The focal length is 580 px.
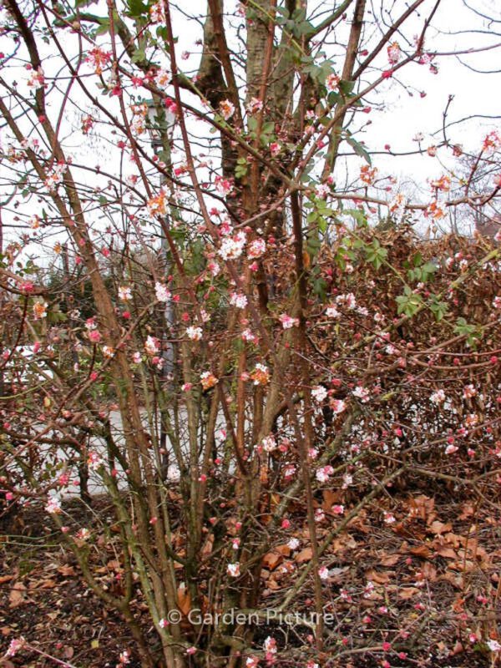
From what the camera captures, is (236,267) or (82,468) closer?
(236,267)

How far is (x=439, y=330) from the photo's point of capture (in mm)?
4020

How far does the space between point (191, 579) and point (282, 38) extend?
2101 mm

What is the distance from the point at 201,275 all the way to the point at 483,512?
2.91 meters

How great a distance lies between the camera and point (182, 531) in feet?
9.23

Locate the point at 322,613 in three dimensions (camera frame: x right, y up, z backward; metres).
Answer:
(0.26, -1.00, -2.08)

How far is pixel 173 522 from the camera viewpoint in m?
3.06

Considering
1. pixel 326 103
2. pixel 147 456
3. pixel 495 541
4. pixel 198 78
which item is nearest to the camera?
pixel 326 103

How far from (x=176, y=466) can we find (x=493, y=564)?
1.83 m

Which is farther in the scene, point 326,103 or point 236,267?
point 236,267

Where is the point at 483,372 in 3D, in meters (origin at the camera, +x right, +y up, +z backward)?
(1.36, -0.23, -3.38)

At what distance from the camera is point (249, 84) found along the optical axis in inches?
92.2

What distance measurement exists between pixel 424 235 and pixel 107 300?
2.50 m

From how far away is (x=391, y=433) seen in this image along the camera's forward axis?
339cm

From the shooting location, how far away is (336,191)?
2174mm

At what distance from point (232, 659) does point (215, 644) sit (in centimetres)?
10

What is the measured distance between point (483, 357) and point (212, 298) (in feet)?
6.52

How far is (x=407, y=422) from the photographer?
165 inches

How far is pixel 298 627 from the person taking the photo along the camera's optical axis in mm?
2738

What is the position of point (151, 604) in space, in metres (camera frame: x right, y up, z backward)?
(-0.39, -1.07, -2.29)

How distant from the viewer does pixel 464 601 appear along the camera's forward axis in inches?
105

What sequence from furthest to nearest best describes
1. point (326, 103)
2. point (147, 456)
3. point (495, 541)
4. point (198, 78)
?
point (495, 541)
point (198, 78)
point (147, 456)
point (326, 103)

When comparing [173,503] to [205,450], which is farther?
[173,503]
